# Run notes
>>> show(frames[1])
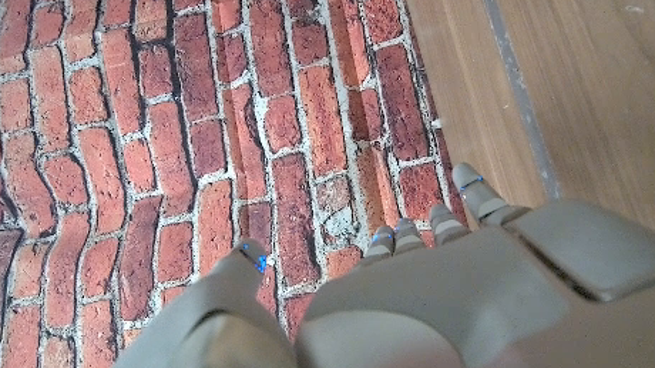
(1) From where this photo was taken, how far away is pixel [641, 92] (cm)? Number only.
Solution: 11.5
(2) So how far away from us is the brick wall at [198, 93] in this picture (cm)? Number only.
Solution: 57.9
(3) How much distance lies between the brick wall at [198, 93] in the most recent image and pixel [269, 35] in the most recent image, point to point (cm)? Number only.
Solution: 15.6
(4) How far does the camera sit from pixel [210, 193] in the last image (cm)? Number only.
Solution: 56.4
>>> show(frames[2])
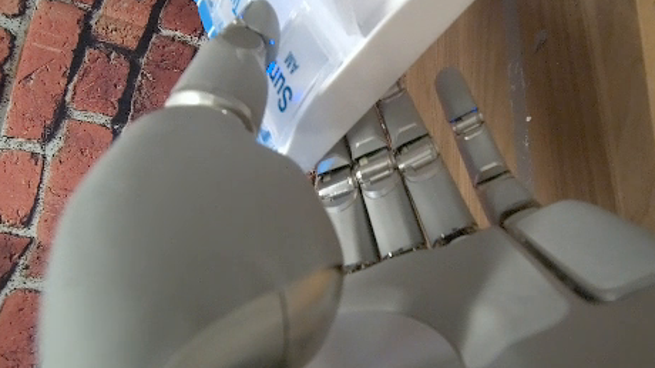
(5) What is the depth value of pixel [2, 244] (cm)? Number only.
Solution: 43.2
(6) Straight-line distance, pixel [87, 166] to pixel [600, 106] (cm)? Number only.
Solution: 56.5
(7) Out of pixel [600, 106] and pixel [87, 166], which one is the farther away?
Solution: pixel [87, 166]
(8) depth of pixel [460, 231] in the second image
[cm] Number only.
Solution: 10.0
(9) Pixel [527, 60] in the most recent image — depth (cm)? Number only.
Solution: 28.4
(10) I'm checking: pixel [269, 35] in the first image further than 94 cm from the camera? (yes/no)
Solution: no
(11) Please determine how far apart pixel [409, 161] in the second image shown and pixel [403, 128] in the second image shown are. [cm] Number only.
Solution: 1.3
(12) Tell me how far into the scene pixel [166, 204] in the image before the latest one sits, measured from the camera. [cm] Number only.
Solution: 58.3
